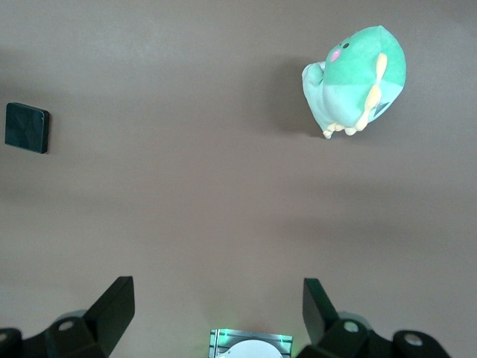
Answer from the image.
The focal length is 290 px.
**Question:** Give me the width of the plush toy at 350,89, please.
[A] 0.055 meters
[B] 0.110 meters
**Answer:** B

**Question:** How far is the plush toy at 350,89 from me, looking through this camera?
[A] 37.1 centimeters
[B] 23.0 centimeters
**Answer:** A

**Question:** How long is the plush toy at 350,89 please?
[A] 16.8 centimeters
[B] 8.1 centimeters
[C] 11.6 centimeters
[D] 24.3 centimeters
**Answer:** A

